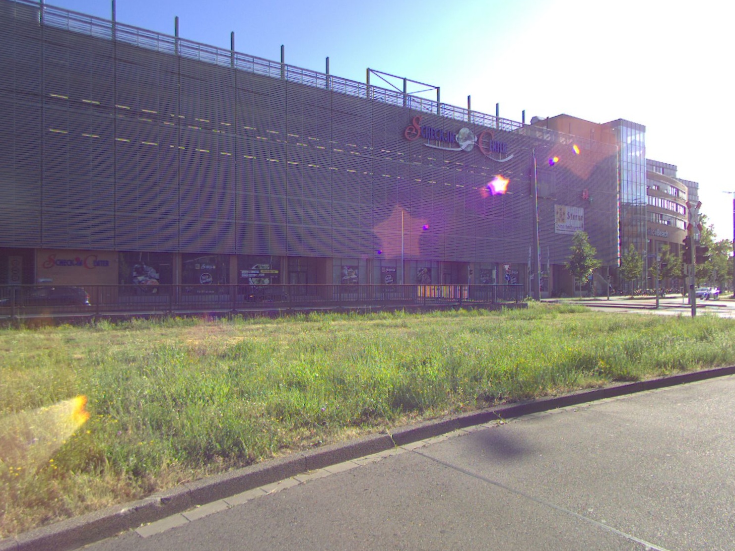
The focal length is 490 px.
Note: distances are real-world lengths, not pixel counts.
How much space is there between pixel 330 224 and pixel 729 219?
47201 mm

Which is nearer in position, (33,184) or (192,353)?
(192,353)

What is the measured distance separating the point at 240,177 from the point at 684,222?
1423 inches

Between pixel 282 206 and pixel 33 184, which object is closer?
pixel 33 184

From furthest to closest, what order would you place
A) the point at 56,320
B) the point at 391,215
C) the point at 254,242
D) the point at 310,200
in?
the point at 391,215, the point at 310,200, the point at 254,242, the point at 56,320

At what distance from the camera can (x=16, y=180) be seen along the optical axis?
35788 mm

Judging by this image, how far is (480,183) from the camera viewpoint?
7464 cm

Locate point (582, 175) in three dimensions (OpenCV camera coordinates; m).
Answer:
(34.40, -15.53, 81.70)

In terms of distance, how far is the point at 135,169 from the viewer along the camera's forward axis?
134 feet

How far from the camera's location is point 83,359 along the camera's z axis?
8.29 meters

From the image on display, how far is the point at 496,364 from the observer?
7.13 meters

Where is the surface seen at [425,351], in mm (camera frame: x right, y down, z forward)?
(950, 1226, 8288)

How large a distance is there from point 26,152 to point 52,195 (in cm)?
400

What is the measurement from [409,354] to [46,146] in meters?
40.5

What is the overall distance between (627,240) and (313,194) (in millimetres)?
45853

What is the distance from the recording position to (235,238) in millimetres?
45954

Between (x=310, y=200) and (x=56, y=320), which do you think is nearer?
(x=56, y=320)

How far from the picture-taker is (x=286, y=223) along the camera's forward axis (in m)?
49.0

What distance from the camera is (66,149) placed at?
3776 centimetres

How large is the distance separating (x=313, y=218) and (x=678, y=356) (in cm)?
4382

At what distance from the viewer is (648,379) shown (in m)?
7.93

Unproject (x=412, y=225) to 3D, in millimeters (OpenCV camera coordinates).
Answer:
(5251, -5737, 58766)

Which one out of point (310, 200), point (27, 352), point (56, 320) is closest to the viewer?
point (27, 352)
